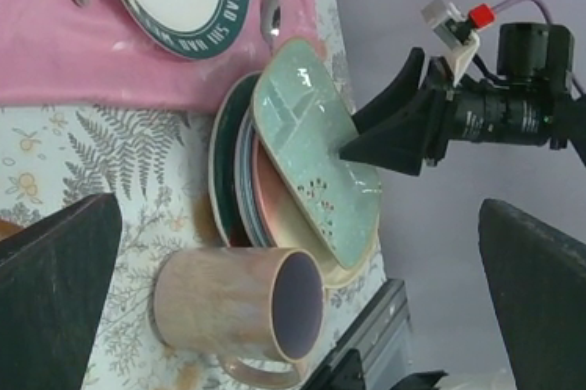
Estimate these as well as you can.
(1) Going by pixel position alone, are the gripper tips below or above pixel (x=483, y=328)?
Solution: above
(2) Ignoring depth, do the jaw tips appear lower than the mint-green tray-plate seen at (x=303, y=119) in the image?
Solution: yes
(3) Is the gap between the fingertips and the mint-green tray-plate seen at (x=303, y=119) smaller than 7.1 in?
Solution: no
